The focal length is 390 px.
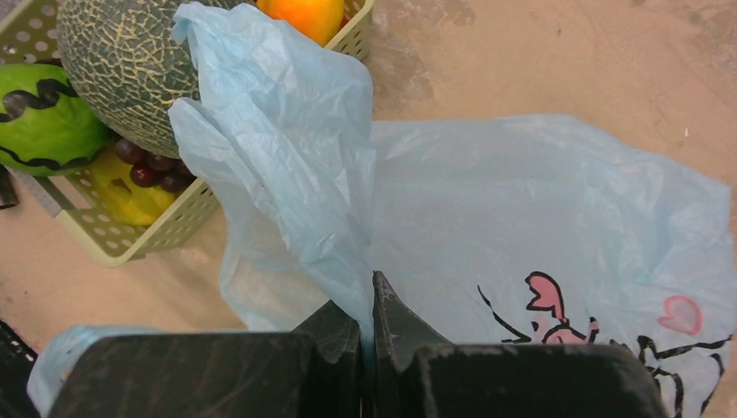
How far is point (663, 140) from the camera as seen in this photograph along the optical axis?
1.137 feet

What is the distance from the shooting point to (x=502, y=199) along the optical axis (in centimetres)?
31.3

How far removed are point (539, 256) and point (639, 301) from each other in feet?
0.262

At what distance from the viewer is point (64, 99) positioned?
0.886 feet

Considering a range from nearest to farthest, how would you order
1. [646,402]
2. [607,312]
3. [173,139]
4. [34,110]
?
[646,402] < [173,139] < [34,110] < [607,312]

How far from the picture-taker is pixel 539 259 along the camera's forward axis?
1.014 ft

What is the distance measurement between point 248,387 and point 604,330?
33.6 cm

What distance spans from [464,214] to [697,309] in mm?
189

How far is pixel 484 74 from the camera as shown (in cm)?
36.3

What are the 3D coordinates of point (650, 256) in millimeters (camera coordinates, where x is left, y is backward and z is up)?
(-218, -295, -37)

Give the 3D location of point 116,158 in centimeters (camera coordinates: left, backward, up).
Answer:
(20.9, -32.3, 4.2)

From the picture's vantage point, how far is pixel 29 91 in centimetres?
25.9

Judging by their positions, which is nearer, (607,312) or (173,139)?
(173,139)

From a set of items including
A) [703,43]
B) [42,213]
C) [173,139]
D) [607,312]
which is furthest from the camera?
[42,213]

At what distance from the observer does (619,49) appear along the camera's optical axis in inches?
13.96

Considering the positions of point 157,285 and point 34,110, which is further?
point 157,285

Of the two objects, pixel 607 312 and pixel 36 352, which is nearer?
pixel 607 312

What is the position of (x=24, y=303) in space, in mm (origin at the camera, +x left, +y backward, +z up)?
(338, -381, -93)

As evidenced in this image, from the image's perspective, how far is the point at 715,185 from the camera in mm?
299

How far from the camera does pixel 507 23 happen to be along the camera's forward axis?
14.32 inches

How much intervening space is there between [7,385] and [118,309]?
0.127 metres

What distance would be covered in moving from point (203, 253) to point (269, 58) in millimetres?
300

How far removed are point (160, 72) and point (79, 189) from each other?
19.8cm
